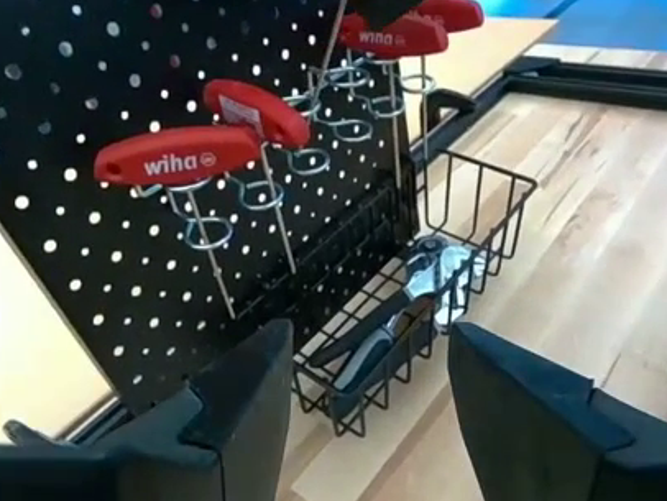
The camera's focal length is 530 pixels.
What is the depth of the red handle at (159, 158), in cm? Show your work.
True size ~ 7.8 cm
Edge pixels: (96, 165), (260, 147)
Size in pixels = sqrt((260 - 96)**2 + (165 - 147)**2) = 165 px
Distance = focal length * true size / size in pixels = 530 * 7.8 / 165 = 25.1 cm
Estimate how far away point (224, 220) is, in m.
0.334
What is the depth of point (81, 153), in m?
0.260
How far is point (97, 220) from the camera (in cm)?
27.6
